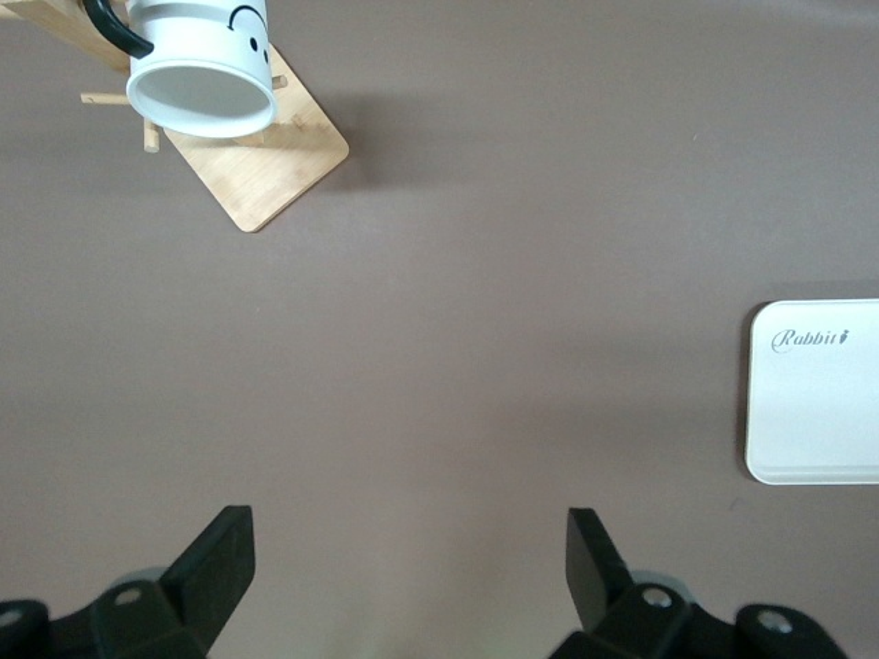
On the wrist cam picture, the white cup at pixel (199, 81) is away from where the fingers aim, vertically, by twenty-two centimetres up.
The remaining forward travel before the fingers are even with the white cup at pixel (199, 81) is twenty-one centimetres.
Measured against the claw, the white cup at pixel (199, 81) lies left.
